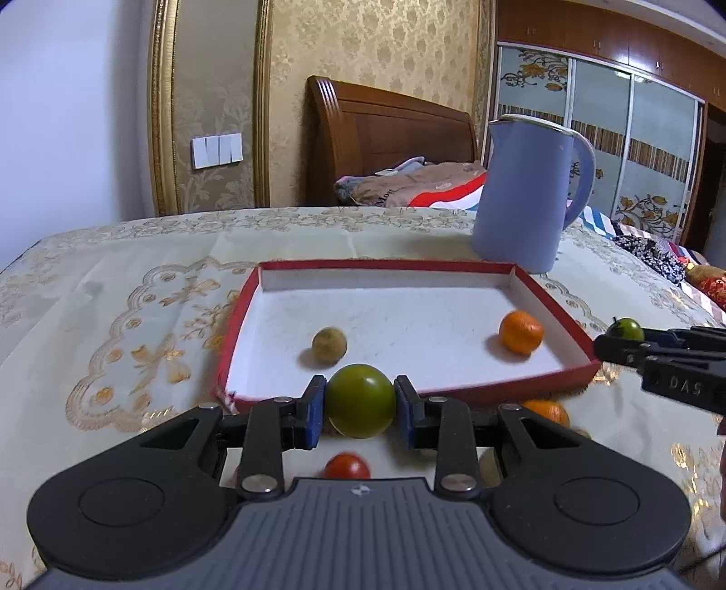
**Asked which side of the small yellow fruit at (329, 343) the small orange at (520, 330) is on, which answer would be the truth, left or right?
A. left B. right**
B

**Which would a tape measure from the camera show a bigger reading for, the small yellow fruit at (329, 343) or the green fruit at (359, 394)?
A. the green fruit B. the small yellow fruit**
B

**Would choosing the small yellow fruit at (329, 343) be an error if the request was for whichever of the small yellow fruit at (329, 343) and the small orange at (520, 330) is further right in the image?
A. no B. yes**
B

